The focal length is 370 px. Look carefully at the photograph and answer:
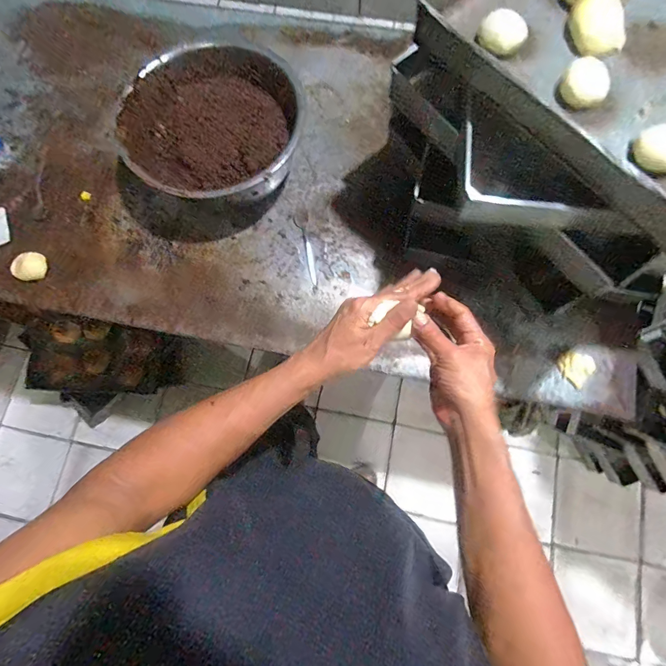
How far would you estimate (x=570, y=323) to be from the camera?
66.9cm

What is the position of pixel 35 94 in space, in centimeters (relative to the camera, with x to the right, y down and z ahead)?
(-66.3, -53.2, 81.3)

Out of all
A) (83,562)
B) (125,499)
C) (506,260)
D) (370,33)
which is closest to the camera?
(83,562)

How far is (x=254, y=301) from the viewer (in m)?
0.723

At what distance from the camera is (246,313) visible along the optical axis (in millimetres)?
724

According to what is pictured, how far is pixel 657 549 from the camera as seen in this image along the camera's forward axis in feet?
4.104

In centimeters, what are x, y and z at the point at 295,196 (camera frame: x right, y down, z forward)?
(-7.8, -28.7, 76.8)

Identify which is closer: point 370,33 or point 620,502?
point 370,33

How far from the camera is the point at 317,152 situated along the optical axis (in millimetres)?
786

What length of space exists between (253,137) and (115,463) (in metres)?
0.644

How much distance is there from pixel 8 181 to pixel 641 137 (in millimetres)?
1169

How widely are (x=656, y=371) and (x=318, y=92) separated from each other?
1.082 m

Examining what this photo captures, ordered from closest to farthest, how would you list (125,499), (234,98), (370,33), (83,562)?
(83,562) < (125,499) < (234,98) < (370,33)

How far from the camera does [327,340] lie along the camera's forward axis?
38.7 centimetres

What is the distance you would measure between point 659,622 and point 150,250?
1887 millimetres

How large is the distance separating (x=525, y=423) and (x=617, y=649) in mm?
1083

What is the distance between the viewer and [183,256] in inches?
29.72

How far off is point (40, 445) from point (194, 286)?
117.3 cm

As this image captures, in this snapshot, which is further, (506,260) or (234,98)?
(234,98)

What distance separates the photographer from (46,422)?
4.506 ft

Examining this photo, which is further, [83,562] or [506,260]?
[506,260]

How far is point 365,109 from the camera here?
0.810 meters

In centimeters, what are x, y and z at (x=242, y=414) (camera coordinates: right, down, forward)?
(-9.2, 8.4, 37.5)
